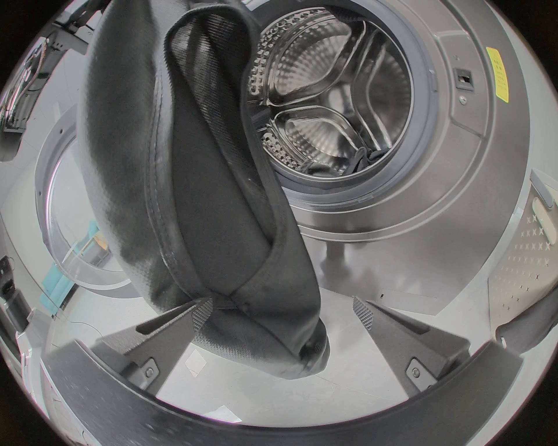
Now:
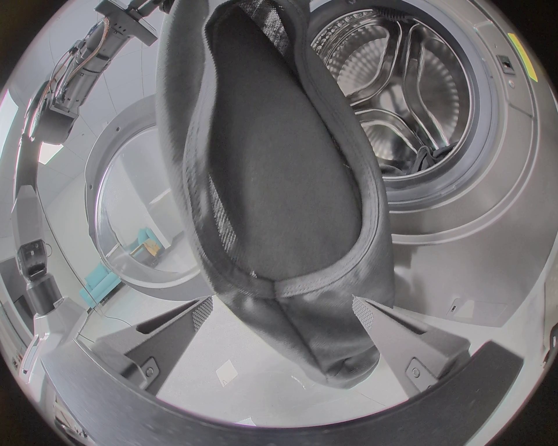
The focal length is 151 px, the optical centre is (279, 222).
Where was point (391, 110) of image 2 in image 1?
[338, 108]
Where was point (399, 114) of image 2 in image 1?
[345, 113]
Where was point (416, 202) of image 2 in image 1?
[338, 205]
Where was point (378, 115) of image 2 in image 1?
[325, 112]
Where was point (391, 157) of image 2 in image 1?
[336, 153]
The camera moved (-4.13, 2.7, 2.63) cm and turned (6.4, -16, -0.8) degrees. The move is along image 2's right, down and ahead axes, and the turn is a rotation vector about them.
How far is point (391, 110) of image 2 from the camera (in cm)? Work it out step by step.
Match in image 1: (338, 108)
Lens distortion: too large to triangulate
Estimated depth: about 29.4 cm
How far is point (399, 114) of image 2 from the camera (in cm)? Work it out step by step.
Match in image 1: (345, 113)
Lens distortion: too large to triangulate
Estimated depth: about 28.5 cm
